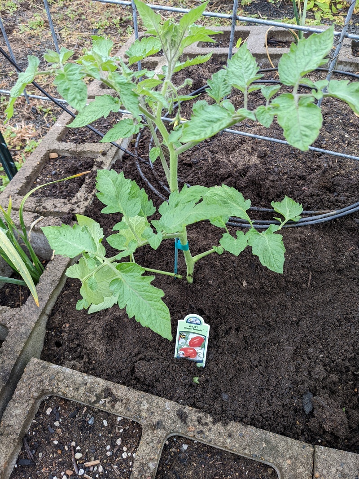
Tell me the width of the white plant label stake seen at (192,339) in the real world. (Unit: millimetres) approx. 48 mm
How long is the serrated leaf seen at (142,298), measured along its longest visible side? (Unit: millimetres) approx. 116 mm
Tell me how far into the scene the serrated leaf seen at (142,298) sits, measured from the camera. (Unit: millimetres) approx. 568 mm
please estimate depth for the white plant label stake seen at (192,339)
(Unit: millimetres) approx. 666 mm
